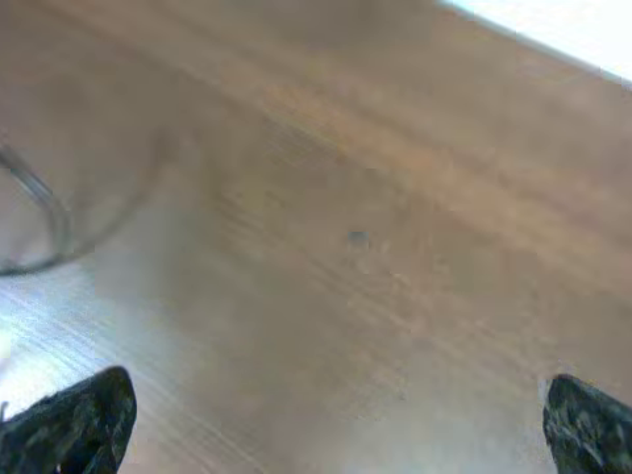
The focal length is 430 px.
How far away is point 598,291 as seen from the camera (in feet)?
0.950

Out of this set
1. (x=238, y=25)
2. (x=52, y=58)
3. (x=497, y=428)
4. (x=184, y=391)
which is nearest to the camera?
(x=497, y=428)

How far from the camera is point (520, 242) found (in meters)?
0.305

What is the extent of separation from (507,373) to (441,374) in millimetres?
46

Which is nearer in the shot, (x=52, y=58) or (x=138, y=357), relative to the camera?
(x=138, y=357)

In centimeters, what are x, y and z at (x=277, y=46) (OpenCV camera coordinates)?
(-3.2, -16.1, 36.4)

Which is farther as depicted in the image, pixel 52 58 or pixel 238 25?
pixel 52 58

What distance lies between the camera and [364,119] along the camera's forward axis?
34.0 centimetres

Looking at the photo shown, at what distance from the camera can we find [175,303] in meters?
0.357

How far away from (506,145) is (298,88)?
172 millimetres

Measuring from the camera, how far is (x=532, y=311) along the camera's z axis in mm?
298

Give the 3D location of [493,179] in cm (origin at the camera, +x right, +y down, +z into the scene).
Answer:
(13.4, -4.3, 31.4)

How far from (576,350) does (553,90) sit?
7.61 inches

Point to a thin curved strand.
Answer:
(52, 203)

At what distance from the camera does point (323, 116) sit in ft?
1.142

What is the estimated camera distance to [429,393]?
1.006 feet

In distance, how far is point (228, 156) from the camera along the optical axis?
0.362 meters

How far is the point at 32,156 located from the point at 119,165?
0.293 feet
